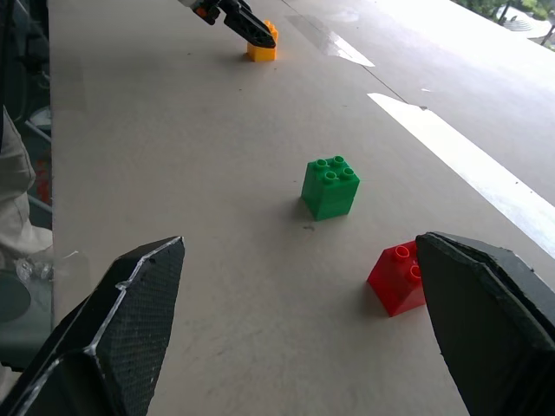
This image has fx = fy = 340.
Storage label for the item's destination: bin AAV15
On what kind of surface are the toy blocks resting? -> A flat, greyish tabletop
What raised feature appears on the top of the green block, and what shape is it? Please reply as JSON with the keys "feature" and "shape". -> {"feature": "studs", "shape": "round"}
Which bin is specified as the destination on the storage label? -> Bin AAV15
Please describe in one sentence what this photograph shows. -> Three toy building blocks, one green, one red and one orange, rest on a flat surface, with black gripper fingers in the foreground and another dark gripper near the orange block.
hey which is further back, the surface at 114,198 or the red cube located at 396,277
Return JSON. -> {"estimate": "surface at 114,198"}
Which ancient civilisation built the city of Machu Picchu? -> The Inca civilisation
